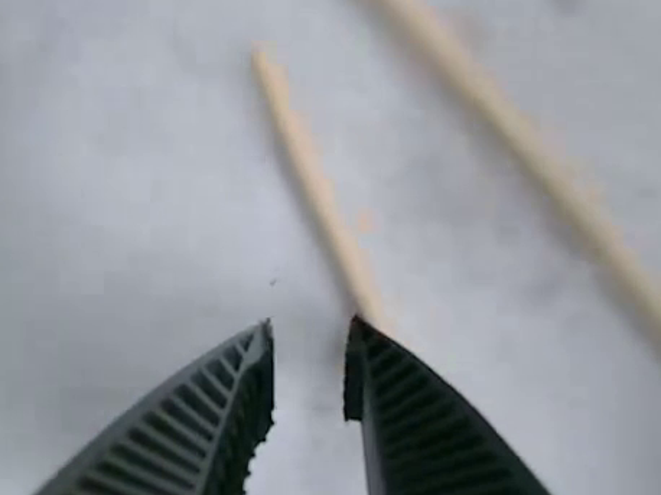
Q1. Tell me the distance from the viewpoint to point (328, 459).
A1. Looks like 14.5 cm.

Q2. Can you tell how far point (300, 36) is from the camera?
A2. Point (300, 36) sits about 11.7 cm away.

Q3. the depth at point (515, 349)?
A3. It's roughly 13.7 cm from the lens.

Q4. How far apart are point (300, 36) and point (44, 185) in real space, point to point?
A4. Approximately 5.7 cm.

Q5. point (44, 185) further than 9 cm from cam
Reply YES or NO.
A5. YES

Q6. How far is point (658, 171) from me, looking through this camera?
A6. I'd say 12.4 cm.

